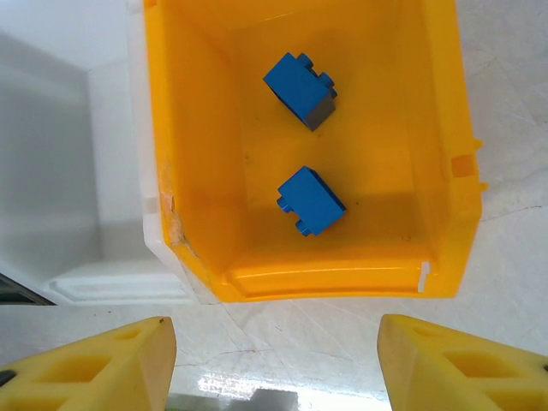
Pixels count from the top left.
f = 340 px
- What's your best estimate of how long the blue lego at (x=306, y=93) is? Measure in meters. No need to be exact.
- I'd put the blue lego at (x=306, y=93) at 0.04 meters.
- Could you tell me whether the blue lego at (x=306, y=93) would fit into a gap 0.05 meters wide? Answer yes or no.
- Yes.
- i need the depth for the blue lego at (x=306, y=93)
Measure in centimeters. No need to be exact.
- About 17 centimeters from the camera.
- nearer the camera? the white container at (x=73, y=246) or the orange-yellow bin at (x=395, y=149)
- Closer: the orange-yellow bin
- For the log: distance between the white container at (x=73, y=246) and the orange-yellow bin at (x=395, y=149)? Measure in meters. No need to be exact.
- 0.21 meters
